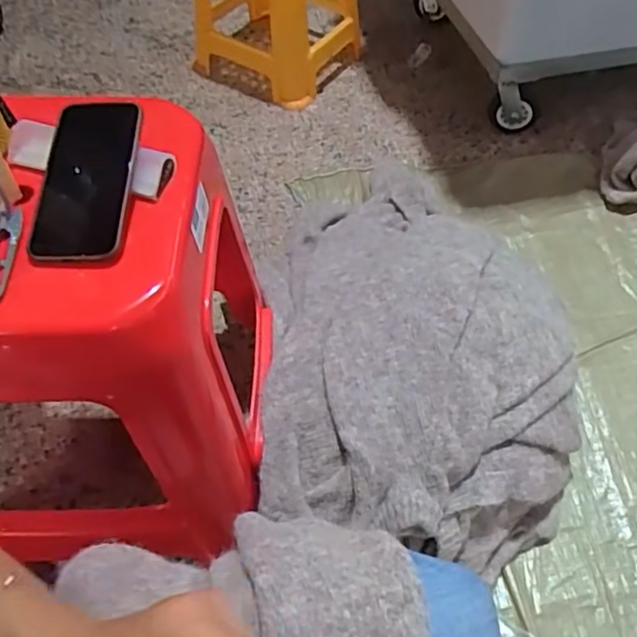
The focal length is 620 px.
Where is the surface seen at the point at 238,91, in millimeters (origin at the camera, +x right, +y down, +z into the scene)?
(-185, -532, 1457)

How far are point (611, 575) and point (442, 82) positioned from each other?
1034 mm

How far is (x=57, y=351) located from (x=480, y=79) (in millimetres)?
1050

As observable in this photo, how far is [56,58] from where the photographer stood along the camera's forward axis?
4.608 feet

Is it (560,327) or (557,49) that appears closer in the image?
(560,327)

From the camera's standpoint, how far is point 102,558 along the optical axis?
503 millimetres

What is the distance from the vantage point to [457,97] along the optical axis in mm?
1303

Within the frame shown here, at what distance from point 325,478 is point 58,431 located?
0.442 metres

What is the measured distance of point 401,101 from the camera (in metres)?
1.404

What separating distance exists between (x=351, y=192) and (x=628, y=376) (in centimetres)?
60.5

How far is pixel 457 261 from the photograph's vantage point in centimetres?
87.5

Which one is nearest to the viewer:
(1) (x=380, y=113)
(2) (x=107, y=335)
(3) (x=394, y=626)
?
(3) (x=394, y=626)

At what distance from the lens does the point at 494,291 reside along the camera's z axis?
2.800ft

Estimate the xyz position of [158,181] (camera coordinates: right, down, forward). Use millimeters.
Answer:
(-143, -124, 568)

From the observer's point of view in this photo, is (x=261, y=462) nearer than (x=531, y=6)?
Yes

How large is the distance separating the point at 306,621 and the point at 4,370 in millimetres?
308

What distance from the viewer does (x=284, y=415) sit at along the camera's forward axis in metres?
0.793

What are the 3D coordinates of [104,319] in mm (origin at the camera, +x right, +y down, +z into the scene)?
(-166, 1, 498)

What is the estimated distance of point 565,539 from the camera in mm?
853

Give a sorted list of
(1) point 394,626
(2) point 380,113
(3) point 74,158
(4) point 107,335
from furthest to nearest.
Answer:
(2) point 380,113
(3) point 74,158
(4) point 107,335
(1) point 394,626

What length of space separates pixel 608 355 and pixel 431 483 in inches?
18.19

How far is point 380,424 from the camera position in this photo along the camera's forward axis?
0.770 metres

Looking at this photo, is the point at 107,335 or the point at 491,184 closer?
the point at 107,335
